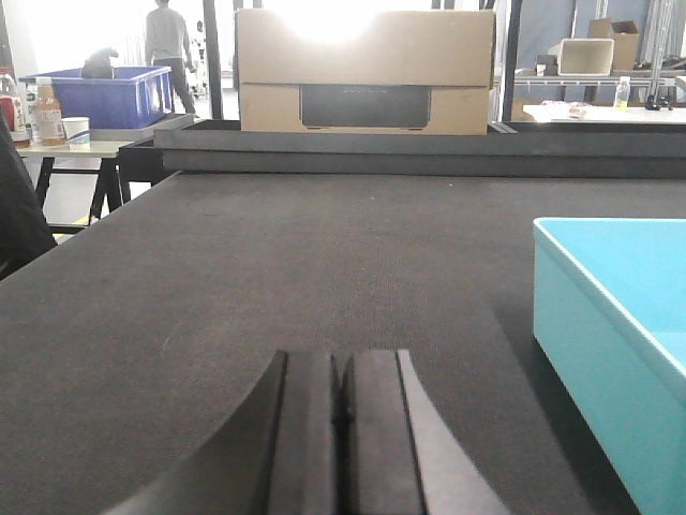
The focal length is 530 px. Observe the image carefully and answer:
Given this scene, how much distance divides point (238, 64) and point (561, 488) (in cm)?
89.0

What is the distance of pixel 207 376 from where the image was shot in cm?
39.2

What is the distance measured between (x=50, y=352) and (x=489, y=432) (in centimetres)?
33.5

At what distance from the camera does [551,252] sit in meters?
0.39

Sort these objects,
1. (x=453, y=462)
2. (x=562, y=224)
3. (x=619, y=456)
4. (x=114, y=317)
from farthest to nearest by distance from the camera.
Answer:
(x=114, y=317)
(x=562, y=224)
(x=619, y=456)
(x=453, y=462)

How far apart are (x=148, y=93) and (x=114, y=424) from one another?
1303 mm

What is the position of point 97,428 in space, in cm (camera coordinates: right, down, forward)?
(-14.9, 12.3, 33.9)

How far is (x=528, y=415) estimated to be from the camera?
0.35 m

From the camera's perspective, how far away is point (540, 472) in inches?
12.16

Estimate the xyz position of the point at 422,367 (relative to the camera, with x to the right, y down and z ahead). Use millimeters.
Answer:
(70, 101, 405)

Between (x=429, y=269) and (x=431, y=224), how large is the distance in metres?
0.16

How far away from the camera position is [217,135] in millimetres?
965

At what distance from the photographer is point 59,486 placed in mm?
296

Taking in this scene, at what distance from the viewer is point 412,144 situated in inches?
37.67

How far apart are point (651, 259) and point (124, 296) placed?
47.0 cm

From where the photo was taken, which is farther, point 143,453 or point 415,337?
point 415,337

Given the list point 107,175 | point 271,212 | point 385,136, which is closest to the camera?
point 271,212

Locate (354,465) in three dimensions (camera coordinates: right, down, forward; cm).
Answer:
(0.3, 3.3, 7.6)

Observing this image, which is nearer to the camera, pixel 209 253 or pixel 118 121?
pixel 209 253

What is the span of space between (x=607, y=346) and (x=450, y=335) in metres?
0.15

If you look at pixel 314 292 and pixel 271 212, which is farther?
pixel 271 212

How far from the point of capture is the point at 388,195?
0.85 metres

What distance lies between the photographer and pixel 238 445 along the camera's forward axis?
7.9cm
